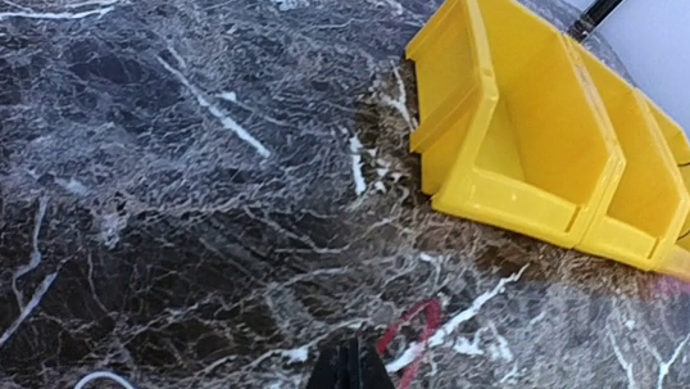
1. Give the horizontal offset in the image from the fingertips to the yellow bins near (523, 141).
Right: 14.5 cm
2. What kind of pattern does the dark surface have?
Marble-like with white veins
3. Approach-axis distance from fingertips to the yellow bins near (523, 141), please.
24.0 cm
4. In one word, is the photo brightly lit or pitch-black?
Bright
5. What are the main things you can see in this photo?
Yellow bins, marbled surface, dark gripper tip
